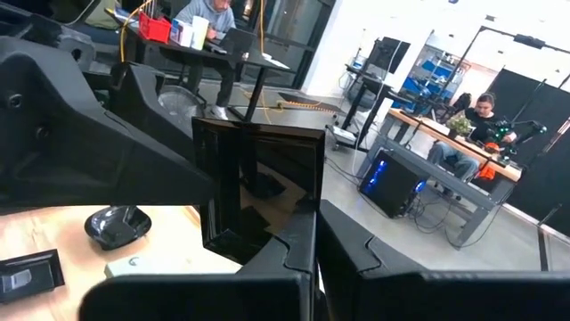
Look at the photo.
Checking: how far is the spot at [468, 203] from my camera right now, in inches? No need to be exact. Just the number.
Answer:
137
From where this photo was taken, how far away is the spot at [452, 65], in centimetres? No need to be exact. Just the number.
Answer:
430
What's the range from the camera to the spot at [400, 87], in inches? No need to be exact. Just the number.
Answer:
189
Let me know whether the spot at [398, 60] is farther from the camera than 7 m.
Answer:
No
